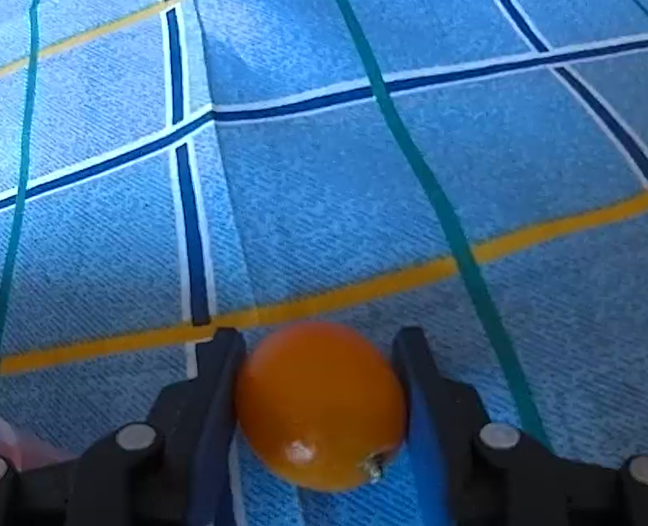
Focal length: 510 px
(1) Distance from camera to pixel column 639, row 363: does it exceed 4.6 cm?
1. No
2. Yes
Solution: 2
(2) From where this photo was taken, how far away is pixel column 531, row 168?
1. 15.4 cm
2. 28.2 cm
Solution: 1
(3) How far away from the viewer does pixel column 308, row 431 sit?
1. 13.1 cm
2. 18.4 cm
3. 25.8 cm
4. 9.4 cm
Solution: 4
